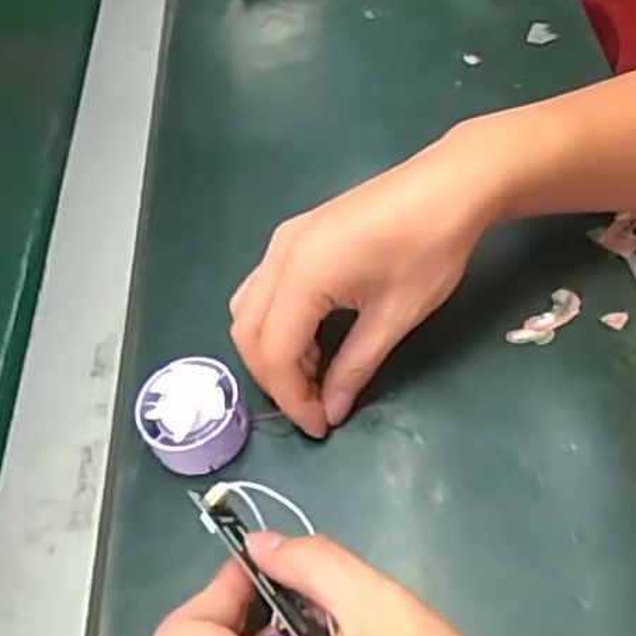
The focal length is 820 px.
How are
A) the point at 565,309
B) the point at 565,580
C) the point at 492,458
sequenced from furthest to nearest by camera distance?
the point at 565,309
the point at 492,458
the point at 565,580

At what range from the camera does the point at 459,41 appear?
1.808ft

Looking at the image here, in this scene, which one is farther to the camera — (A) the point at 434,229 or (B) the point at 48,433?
(B) the point at 48,433

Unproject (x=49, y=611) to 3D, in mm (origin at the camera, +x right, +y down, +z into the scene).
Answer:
(-108, 118, 364)

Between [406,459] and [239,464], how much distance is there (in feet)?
0.252

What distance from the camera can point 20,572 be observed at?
37.4cm

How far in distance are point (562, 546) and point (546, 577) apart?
0.015m

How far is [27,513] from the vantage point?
389mm

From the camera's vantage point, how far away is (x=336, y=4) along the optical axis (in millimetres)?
595

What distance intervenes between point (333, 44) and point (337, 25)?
0.018m

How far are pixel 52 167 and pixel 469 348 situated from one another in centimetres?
28.7

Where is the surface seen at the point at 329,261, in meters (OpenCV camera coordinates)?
(0.006, -0.025, 0.352)

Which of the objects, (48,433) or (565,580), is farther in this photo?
(48,433)

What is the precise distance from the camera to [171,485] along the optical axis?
0.391m

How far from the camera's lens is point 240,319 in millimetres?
387

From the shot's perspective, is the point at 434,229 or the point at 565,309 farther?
the point at 565,309

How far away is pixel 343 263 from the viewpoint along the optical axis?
35.3 centimetres

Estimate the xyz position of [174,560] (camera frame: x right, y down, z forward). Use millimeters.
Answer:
(-59, 101, 369)

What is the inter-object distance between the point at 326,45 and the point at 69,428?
0.324m

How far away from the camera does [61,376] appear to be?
0.429 metres

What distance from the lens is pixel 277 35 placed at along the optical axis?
0.595 metres

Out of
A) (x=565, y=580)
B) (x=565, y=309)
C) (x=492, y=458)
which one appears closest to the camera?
(x=565, y=580)

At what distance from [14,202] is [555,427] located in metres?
0.586
